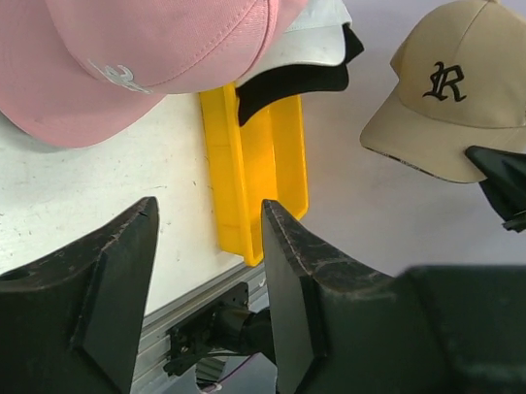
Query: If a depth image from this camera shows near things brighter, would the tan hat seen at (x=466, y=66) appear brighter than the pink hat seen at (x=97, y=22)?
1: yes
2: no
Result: 2
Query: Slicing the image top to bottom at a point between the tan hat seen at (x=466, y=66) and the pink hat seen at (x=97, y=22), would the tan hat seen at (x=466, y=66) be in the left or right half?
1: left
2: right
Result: 2
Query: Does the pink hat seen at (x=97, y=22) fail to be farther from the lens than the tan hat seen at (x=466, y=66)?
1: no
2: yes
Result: 2
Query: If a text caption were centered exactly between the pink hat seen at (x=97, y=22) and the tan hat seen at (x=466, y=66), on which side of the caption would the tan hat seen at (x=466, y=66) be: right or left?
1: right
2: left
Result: 1
